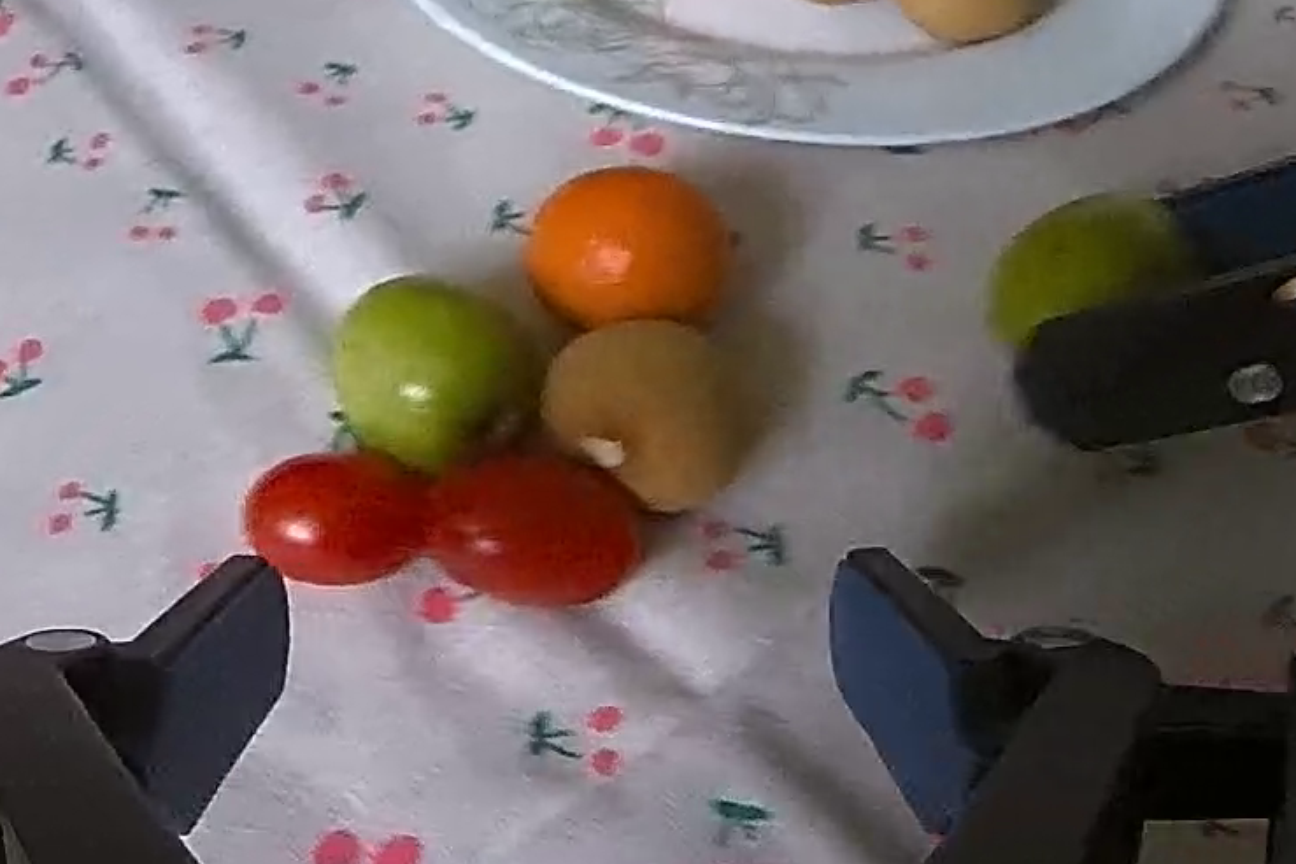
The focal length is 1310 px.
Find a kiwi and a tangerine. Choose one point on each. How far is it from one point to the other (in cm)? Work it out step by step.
Kiwi: at (646, 412), depth: about 18.4 cm
Tangerine: at (628, 249), depth: about 20.0 cm
Difference in the image plane: about 2.3 cm
Depth difference = 20.0 - 18.4 = 1.6 cm
Distance = sqrt(difference in the image plane^2 + depth difference^2) = sqrt(2.3^2 + 1.6^2) = 2.8 cm
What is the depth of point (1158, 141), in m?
0.24
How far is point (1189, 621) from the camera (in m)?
0.18
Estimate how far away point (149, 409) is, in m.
0.21
